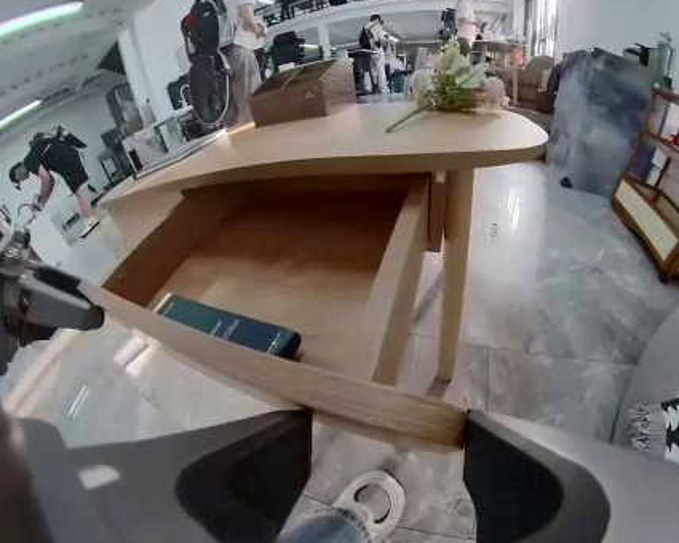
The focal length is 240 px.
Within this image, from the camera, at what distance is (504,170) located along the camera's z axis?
121.2 cm

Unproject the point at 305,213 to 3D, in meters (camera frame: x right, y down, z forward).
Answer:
(-0.047, -0.080, 0.332)

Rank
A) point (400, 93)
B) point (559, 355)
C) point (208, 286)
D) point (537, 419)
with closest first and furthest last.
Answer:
1. point (208, 286)
2. point (537, 419)
3. point (559, 355)
4. point (400, 93)

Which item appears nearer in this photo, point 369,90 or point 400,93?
point 400,93

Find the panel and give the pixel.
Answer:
(288, 385)

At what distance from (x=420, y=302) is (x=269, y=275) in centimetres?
45.3

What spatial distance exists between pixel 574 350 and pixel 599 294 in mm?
265

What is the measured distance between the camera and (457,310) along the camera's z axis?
33.2cm

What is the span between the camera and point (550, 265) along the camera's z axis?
1.940ft

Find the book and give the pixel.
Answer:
[226, 325]

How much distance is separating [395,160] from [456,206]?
116 mm

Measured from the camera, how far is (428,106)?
0.36 metres

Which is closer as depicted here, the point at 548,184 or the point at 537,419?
the point at 537,419

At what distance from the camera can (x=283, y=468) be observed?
0.216 feet

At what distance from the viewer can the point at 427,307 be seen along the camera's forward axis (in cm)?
58.5

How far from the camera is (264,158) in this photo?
0.23 metres

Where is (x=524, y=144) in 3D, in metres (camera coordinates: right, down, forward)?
(0.166, -0.125, 0.172)

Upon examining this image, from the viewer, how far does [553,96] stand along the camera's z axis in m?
1.47

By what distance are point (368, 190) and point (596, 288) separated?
76.6cm
